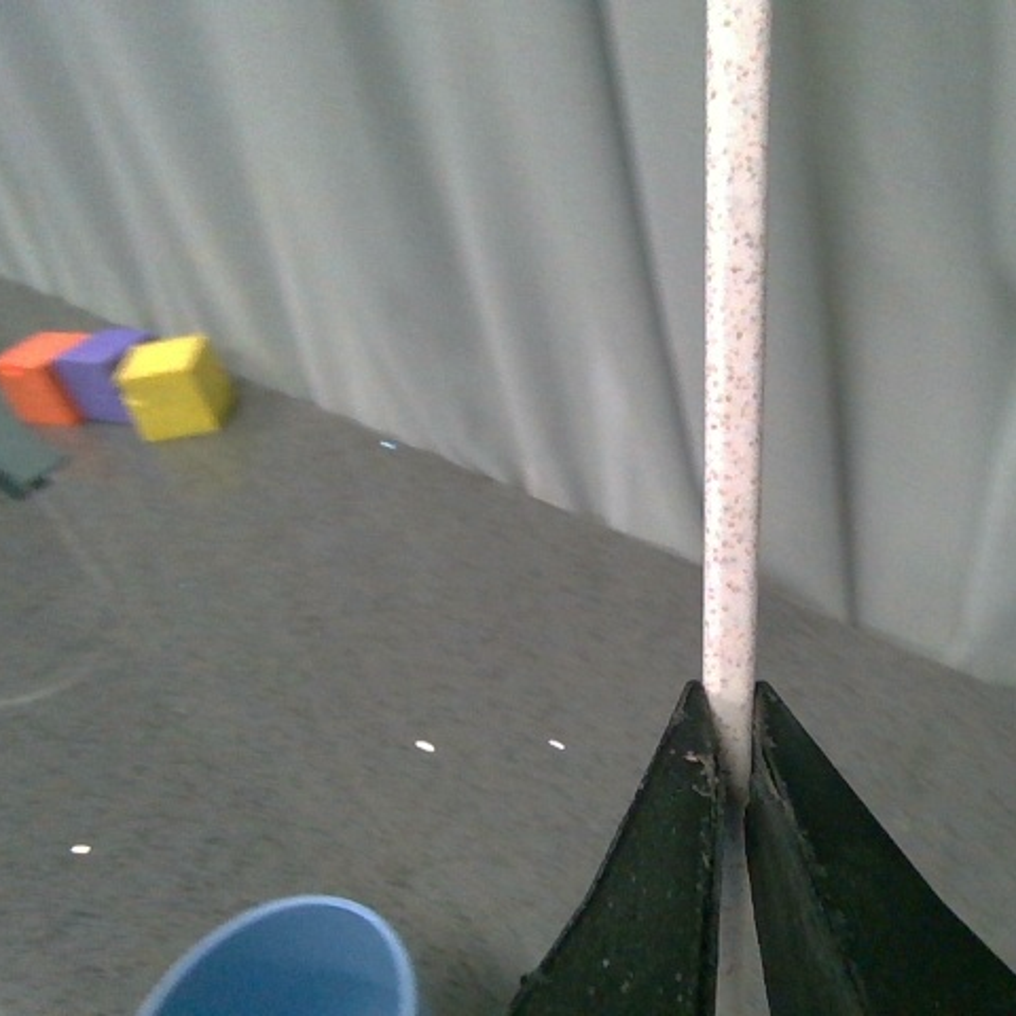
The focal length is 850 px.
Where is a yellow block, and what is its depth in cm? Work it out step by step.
Pixel: (176, 386)
Opposite edges: (163, 338), (187, 435)
Size in pixels = sqrt((187 - 163)^2 + (435 - 338)^2) = 100 px
Actual size ≈ 8.4 cm
Depth = focal length * actual size / size in pixels = 850 * 8.4 / 100 = 71.4 cm
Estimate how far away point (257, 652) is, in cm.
48.9
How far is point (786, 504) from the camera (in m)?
0.429
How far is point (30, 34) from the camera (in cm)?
65.6
